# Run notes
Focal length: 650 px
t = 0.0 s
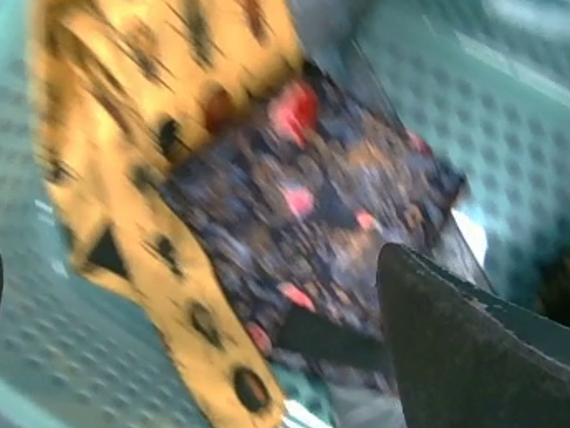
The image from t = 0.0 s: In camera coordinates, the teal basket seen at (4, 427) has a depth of twenty-two centimetres.
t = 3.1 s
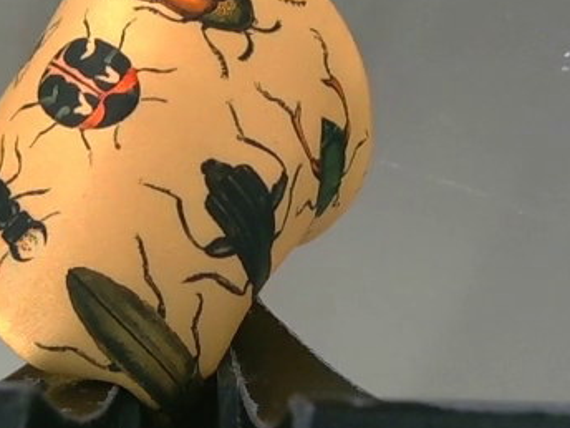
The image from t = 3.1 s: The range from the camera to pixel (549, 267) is twenty-eight centimetres.
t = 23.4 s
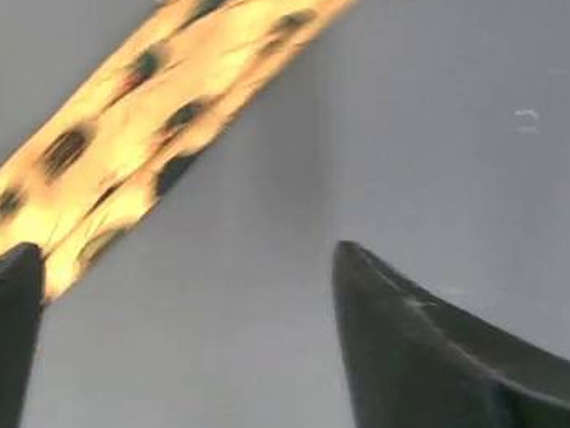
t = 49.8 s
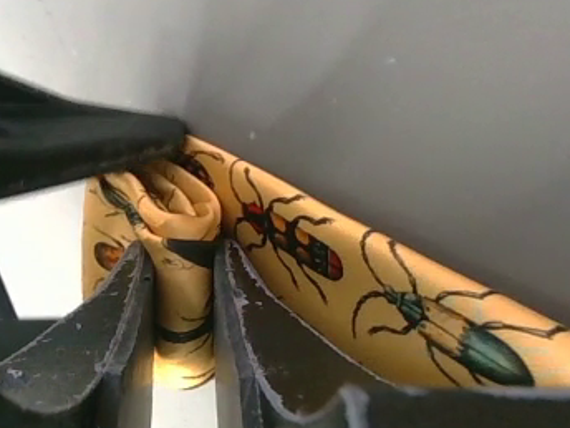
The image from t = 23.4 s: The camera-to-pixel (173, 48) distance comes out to twenty centimetres.
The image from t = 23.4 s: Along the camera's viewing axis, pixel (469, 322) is ten centimetres out.
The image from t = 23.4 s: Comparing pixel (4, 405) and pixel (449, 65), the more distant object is pixel (449, 65).
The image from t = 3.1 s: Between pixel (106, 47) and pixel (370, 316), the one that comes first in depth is pixel (106, 47).
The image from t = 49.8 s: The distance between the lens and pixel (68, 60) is nineteen centimetres.
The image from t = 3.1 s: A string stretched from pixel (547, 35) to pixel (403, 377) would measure sixteen centimetres.
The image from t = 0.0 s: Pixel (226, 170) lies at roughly twenty-three centimetres from the camera.
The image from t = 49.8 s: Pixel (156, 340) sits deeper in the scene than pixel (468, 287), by three centimetres.
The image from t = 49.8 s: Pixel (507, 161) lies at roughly nine centimetres from the camera.
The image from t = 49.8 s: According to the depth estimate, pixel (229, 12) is thirteen centimetres from the camera.
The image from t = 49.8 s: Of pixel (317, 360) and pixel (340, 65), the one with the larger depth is pixel (340, 65).
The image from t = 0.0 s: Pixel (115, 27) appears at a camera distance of twenty-one centimetres.
